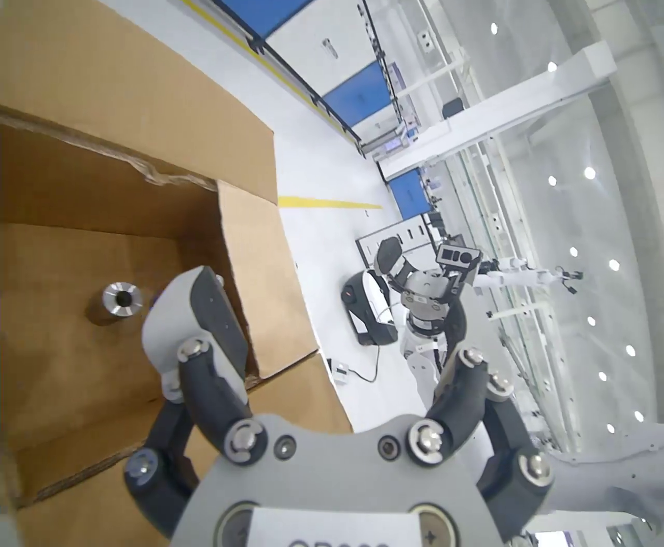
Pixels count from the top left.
the small metal cylinder at (115, 302) depth (from camera)	25 cm
3D dist the small metal cylinder at (115, 302) to point (481, 40)	961 cm
farther item, point (415, 245) vs point (344, 388)	Point (415, 245)
